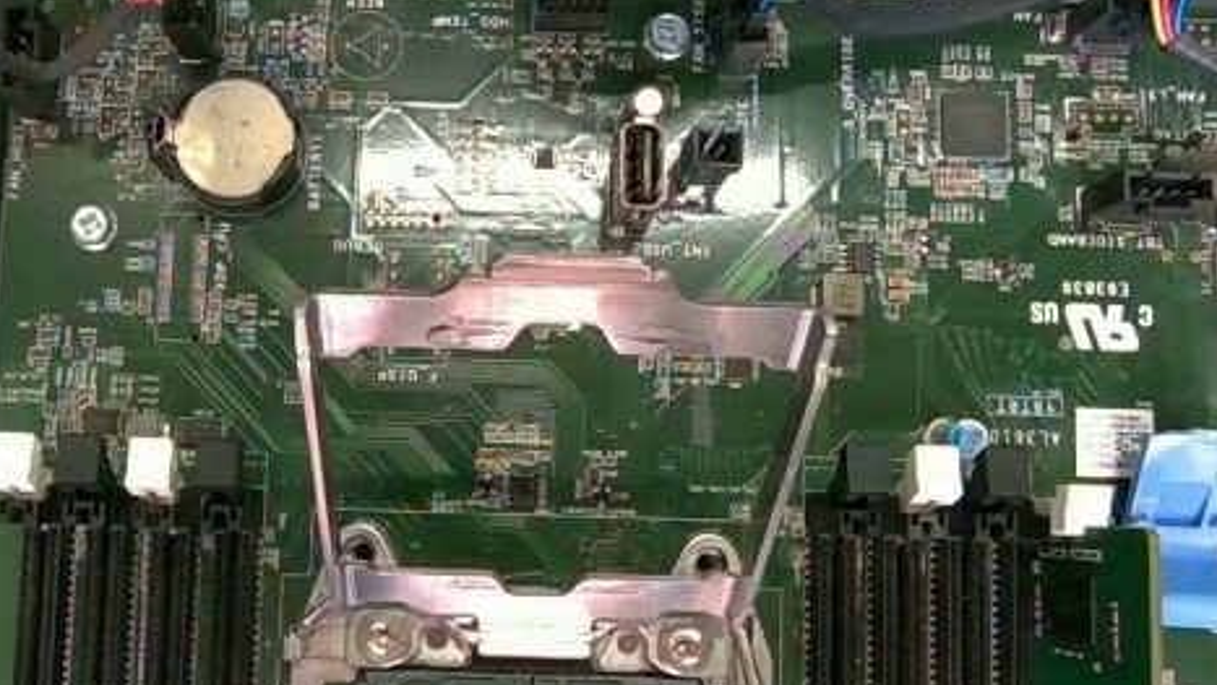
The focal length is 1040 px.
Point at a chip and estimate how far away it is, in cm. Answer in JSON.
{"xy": [973, 115], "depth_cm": 17.2}
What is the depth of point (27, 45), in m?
0.17
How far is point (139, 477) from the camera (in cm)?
14.9
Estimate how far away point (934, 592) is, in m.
0.16
